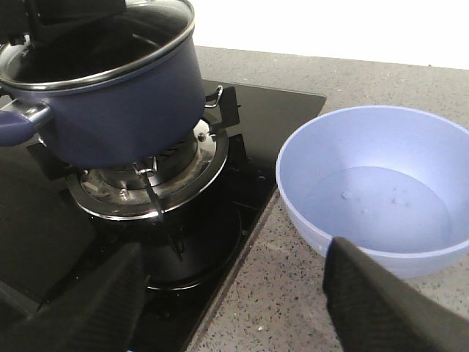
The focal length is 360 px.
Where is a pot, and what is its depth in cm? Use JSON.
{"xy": [111, 93], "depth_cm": 25.8}
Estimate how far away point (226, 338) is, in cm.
25.7
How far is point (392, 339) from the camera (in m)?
0.072
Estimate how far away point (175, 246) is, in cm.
31.6
